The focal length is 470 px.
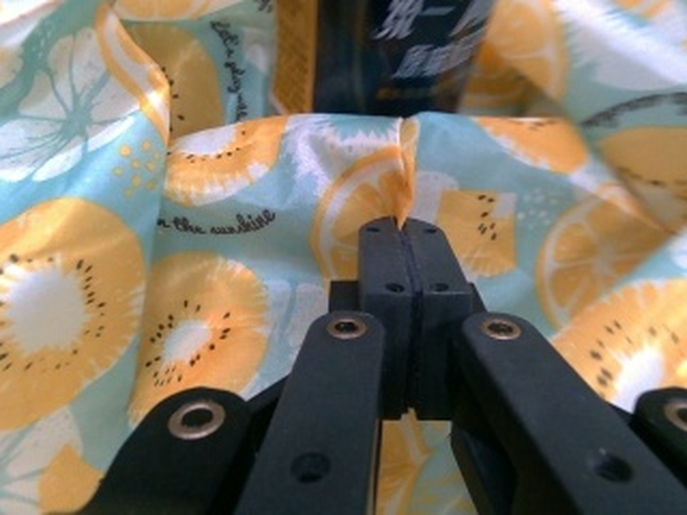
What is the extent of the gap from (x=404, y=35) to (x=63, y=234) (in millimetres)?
74

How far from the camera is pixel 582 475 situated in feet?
0.152

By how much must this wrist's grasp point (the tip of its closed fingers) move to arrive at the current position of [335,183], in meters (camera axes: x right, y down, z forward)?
(-0.012, -0.013, 0.002)

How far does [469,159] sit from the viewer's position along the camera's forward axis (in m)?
0.108

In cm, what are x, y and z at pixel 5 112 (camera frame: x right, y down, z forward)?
(-7.3, -3.1, 10.3)

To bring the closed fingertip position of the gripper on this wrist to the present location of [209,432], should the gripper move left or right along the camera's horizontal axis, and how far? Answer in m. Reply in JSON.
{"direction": "left", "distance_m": 0.026}

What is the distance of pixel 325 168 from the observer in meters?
0.109

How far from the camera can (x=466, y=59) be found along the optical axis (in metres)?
0.105

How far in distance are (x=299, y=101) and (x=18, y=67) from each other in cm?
6.0

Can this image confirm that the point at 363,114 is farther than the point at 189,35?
No

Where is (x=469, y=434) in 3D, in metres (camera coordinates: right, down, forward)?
(0.020, 0.029, 0.074)

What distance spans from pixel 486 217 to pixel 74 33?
10.2 cm

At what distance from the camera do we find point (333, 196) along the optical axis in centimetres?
11.0

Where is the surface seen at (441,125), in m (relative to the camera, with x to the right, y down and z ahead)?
(0.022, -0.030, 0.105)

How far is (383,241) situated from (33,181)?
2.79 inches

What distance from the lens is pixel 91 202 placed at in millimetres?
87

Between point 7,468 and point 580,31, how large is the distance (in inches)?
6.02

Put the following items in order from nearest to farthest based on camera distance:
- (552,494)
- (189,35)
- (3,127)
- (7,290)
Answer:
1. (552,494)
2. (7,290)
3. (3,127)
4. (189,35)

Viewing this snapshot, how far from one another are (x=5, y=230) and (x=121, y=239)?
0.70 inches

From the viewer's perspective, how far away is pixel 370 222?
10.2cm

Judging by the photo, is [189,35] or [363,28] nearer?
[363,28]

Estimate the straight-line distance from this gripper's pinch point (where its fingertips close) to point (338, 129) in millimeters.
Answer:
27

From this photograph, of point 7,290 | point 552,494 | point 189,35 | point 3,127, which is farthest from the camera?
point 189,35

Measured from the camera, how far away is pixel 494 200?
11.3cm

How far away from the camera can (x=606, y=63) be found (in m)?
0.119

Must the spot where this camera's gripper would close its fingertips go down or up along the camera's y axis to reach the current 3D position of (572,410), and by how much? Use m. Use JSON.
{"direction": "down", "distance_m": 0.023}
